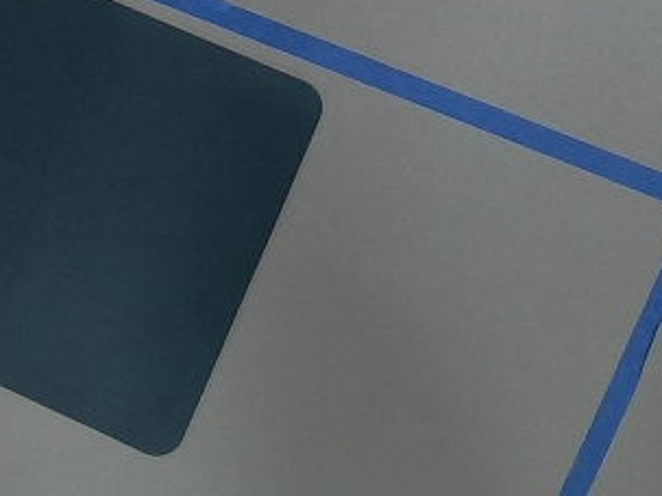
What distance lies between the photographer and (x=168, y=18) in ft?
1.286

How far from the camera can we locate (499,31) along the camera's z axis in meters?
0.393

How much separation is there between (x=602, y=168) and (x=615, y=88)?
31 millimetres

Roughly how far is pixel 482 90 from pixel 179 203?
0.128 meters

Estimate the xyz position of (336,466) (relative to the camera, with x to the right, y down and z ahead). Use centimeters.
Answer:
(0.2, 8.8, 41.7)

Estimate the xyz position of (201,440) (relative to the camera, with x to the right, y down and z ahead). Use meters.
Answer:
(-0.053, 0.079, 0.415)

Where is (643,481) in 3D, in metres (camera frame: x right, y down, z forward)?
(0.121, 0.091, 0.417)

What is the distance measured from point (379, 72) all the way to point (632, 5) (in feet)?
0.323

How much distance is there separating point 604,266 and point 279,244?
12.6 centimetres

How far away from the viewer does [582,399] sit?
0.412 metres

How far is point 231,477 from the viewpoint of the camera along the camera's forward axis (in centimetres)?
41.7

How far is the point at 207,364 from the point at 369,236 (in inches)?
3.29

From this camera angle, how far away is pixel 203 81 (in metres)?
0.395

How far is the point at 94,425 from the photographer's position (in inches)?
16.32

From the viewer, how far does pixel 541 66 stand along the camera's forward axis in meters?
0.394

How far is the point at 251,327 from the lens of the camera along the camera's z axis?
40.9 cm

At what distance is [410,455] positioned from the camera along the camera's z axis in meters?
0.416

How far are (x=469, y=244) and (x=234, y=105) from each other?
10.8 cm
